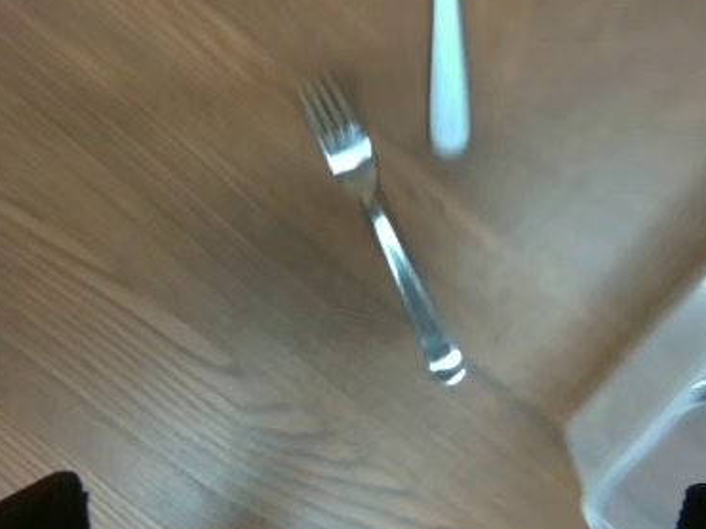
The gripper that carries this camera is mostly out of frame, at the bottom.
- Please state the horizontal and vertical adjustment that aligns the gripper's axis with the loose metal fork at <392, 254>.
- right 3 mm, down 72 mm
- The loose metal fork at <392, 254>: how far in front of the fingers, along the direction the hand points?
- 267 mm
